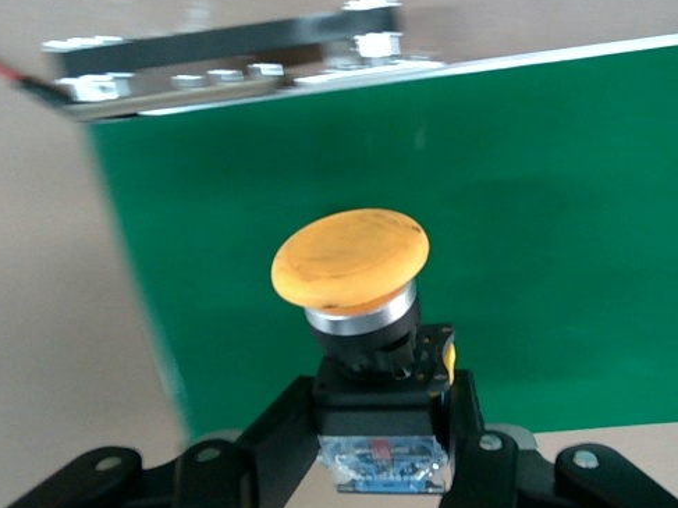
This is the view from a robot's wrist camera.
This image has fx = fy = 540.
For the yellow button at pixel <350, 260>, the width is 3.6 cm.
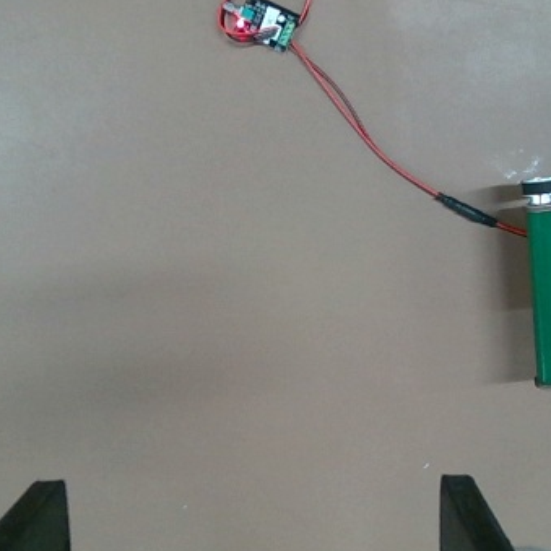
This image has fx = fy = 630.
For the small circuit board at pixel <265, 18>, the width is 3.3 cm.
